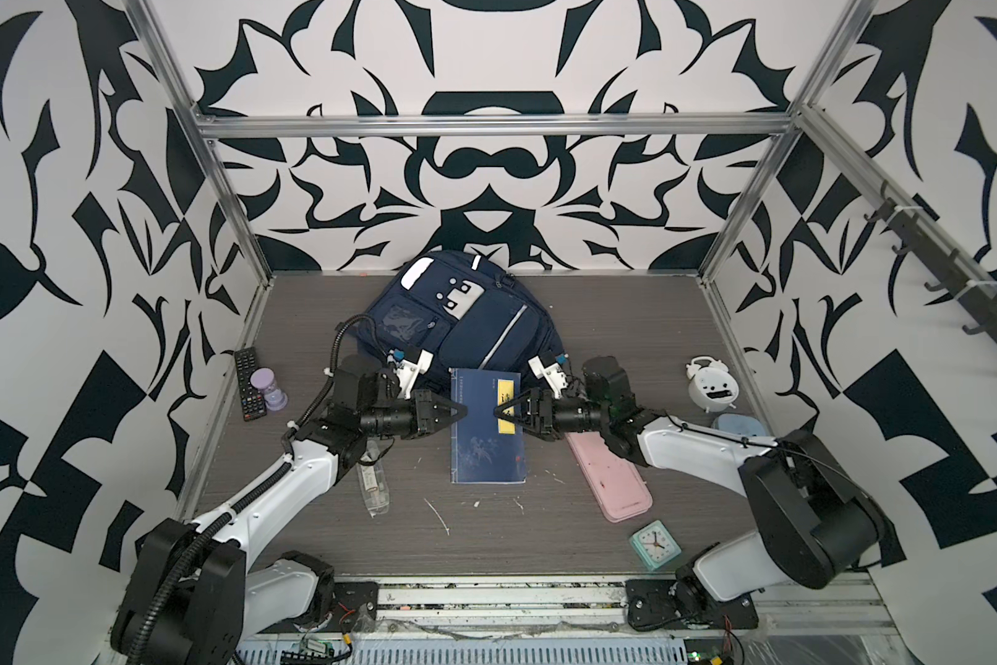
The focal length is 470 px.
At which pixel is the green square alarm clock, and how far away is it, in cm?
(657, 547), 79.8 cm
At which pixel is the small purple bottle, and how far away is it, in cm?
(263, 378), 92.3 cm
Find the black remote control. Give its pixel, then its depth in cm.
(252, 399), 98.4 cm
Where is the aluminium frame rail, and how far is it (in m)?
(775, 620), 0.741 m
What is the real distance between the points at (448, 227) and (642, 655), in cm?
93.6
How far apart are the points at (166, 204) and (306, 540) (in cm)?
68.3
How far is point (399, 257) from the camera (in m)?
1.242
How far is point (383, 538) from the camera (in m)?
0.836
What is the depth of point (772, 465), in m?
0.475
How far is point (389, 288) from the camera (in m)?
1.120
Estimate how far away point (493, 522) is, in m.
0.852
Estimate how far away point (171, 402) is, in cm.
91.2
